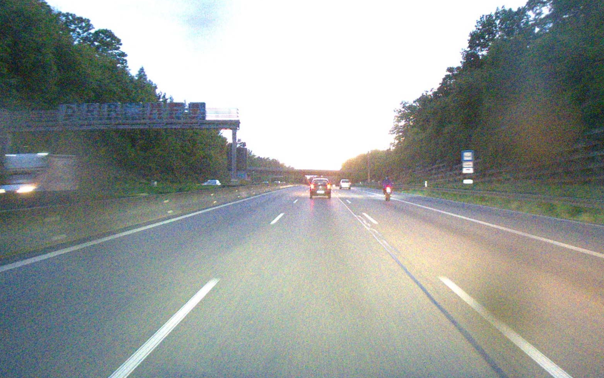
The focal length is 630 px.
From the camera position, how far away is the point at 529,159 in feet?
140

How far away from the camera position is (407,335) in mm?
6062

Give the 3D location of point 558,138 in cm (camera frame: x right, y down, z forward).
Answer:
(1579, -298, 3770)

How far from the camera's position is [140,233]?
662 inches

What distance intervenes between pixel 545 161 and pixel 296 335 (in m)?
37.3

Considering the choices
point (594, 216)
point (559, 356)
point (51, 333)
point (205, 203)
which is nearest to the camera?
point (559, 356)

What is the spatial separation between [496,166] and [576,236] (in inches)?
1390

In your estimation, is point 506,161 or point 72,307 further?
point 506,161

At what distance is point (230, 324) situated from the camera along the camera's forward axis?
21.4 feet

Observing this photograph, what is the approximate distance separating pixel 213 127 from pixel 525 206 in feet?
106

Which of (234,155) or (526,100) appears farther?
(234,155)

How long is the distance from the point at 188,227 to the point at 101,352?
523 inches

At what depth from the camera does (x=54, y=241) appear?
14084 mm

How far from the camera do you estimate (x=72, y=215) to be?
1554cm

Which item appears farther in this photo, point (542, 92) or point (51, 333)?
point (542, 92)

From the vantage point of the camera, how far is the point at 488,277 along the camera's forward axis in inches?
374

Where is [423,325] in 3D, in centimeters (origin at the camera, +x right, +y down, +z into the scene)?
(126, 135, 647)

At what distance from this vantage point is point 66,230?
15.0 m

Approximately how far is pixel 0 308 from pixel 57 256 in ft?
16.0

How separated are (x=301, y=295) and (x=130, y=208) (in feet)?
43.8

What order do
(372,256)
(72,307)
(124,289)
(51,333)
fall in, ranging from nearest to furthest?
(51,333) < (72,307) < (124,289) < (372,256)

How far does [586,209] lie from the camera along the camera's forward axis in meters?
24.2

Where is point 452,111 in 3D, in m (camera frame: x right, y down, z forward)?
(15.96, -7.77, 65.47)
